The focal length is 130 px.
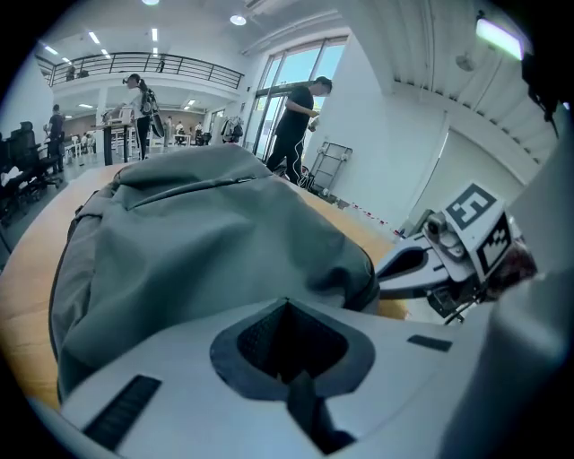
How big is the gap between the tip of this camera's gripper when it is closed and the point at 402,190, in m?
2.606

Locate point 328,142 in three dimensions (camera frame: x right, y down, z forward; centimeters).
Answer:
(85.2, -177.8, 238.0)

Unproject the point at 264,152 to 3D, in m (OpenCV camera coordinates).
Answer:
(-0.740, -2.610, 4.111)

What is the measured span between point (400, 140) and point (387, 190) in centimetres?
89.5

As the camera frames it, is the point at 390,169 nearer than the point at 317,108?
Yes

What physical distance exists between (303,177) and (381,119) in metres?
1.790

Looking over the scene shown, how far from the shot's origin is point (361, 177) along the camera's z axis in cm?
216.2

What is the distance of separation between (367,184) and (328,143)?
1125 mm

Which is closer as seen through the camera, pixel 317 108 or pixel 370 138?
pixel 370 138

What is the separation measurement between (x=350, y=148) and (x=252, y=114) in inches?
166.60

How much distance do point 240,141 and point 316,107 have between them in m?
3.224

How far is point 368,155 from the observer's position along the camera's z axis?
1994 millimetres

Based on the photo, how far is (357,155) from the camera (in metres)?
2.114

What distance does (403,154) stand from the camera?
1.612 metres

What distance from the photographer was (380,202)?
2.039m

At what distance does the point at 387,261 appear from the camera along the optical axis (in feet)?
0.514

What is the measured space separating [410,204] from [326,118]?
231.7cm

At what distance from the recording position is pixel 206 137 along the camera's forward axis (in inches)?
195.64

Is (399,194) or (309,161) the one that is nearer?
(399,194)

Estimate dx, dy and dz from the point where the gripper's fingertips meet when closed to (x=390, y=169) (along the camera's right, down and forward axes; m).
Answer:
(1.726, -1.074, 1.703)

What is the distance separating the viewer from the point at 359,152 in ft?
6.831

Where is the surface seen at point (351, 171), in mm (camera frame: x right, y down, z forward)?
(1204, -1107, 2260)

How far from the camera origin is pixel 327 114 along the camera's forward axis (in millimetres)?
2240
